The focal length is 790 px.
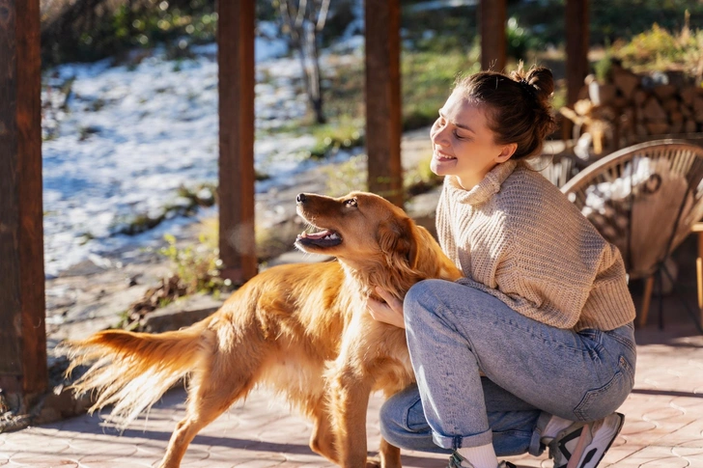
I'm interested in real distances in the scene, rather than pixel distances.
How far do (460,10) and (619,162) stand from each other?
13227 millimetres

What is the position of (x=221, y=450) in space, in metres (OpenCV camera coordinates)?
(-0.57, 0.94, 3.45)

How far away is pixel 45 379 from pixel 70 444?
53 cm

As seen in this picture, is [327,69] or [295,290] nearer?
[295,290]

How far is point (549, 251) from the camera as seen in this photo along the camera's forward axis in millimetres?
2381

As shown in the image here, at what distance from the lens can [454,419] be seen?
2.32 meters

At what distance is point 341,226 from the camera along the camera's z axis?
279cm

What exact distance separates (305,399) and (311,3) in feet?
32.8

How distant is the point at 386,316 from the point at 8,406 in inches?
89.4

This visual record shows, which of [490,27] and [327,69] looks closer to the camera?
[490,27]

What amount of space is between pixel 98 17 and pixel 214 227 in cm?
251

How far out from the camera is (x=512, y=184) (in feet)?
8.14

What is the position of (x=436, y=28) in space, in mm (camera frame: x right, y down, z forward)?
(1789, -4305, 16547)

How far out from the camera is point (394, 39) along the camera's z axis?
5.66 m

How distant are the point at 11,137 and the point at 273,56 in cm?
1146

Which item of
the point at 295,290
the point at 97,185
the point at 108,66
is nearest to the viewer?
the point at 295,290

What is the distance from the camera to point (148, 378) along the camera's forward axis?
3307 millimetres

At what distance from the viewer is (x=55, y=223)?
8141 millimetres

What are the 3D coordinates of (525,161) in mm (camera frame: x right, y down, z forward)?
(571, -237, 2590)

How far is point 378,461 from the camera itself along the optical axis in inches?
126

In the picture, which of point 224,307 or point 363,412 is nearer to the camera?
point 363,412

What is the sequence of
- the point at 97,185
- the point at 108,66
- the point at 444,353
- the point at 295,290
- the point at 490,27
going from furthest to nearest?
the point at 108,66 → the point at 97,185 → the point at 490,27 → the point at 295,290 → the point at 444,353

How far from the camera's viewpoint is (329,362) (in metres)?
2.85
